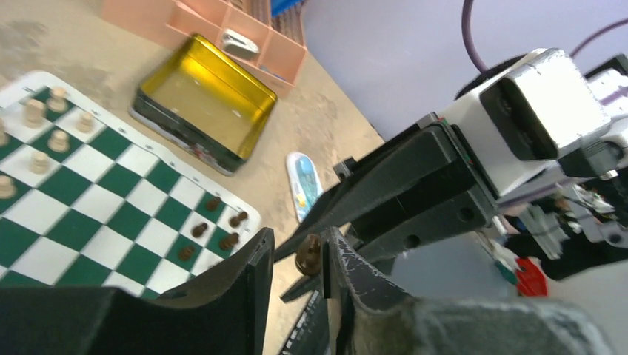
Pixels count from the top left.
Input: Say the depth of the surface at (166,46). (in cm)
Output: 51.7
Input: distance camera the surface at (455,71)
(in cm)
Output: 73.2
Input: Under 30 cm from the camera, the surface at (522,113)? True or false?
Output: True.
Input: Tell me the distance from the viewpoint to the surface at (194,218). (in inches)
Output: 16.7
